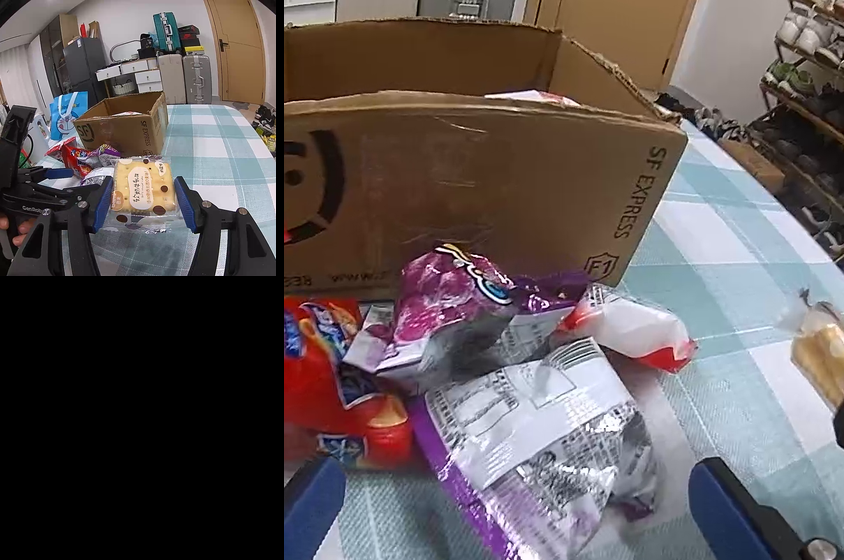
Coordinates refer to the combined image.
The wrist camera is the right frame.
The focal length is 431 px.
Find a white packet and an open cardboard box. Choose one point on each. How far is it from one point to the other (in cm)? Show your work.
White packet: pixel (633, 324), depth ~ 16.7 cm
Open cardboard box: pixel (424, 177), depth ~ 15.0 cm
Offset in the image plane ~ 9.7 cm
Depth offset = 16.7 - 15.0 = 1.7 cm
Distance = sqrt(offset in the image plane**2 + depth offset**2) = sqrt(9.7**2 + 1.7**2) = 9.8 cm
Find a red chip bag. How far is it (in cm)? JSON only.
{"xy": [298, 380], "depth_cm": 11.1}
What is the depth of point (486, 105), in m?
0.13
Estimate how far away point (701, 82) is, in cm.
207.0
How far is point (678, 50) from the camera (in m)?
2.09
